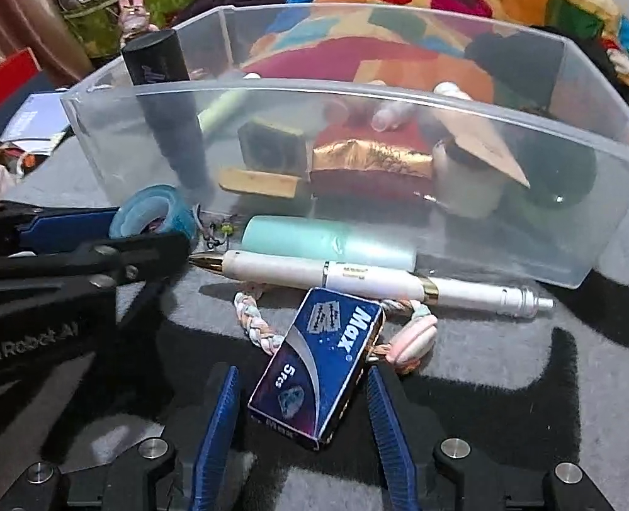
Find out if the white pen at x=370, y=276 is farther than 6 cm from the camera yes
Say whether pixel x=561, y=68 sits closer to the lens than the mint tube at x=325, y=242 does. no
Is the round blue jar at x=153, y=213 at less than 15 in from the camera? yes
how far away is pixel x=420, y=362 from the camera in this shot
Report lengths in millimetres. Close to 128 mm.
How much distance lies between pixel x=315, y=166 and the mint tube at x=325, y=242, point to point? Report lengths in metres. I'd say 0.030 m.
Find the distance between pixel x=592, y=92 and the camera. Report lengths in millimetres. 145 mm.
